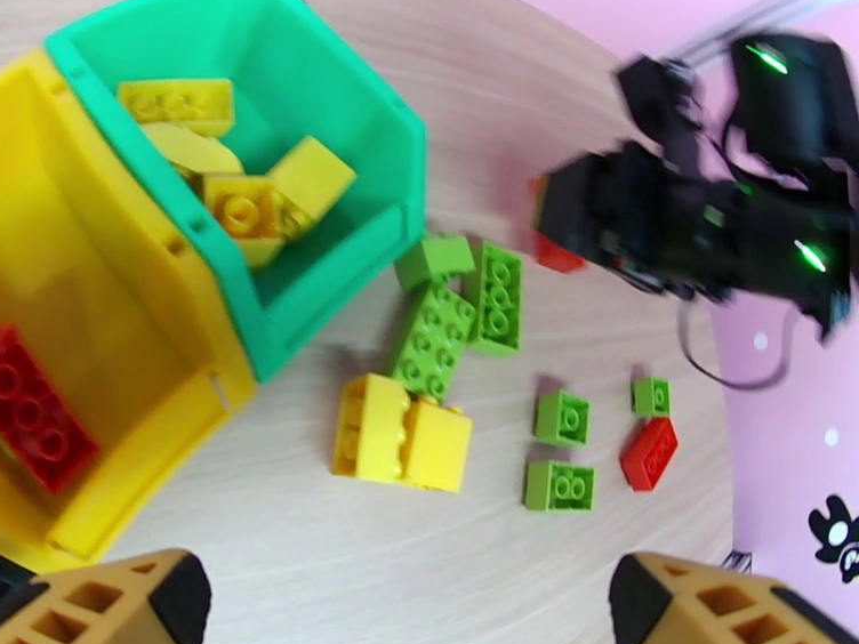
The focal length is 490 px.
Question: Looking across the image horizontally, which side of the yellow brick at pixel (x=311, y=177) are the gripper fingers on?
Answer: right

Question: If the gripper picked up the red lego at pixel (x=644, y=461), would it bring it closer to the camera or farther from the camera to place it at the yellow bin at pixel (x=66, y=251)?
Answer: closer

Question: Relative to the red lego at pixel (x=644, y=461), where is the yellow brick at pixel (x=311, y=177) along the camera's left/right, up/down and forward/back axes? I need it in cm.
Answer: left: 23.5cm / up: 17.2cm / back: 12.2cm

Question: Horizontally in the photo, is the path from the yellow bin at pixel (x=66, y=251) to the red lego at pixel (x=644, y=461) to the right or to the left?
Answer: right

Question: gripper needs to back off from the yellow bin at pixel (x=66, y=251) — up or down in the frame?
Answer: down

